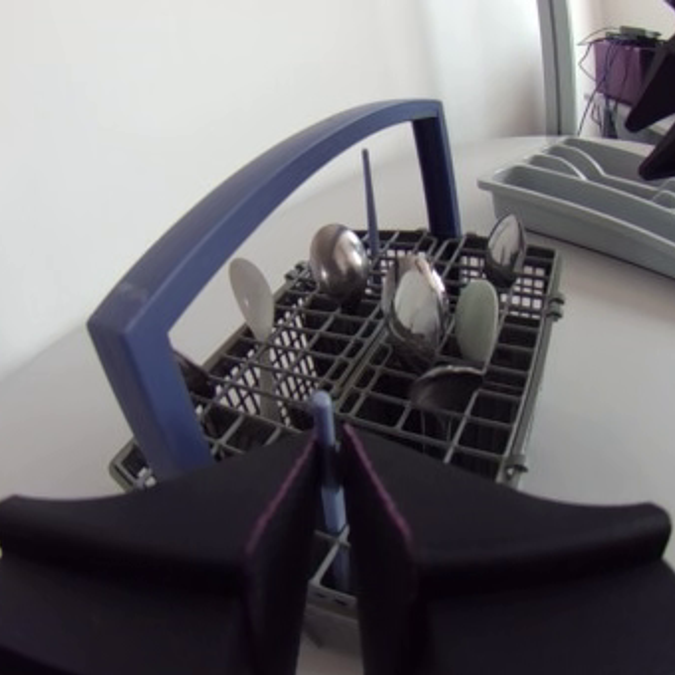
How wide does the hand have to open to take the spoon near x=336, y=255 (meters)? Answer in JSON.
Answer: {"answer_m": 0.030}
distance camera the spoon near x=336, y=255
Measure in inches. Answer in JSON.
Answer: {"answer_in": 8.5}
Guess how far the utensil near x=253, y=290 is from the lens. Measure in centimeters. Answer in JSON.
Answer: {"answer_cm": 21.1}
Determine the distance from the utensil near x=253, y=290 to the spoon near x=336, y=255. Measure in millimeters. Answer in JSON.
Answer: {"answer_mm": 43}
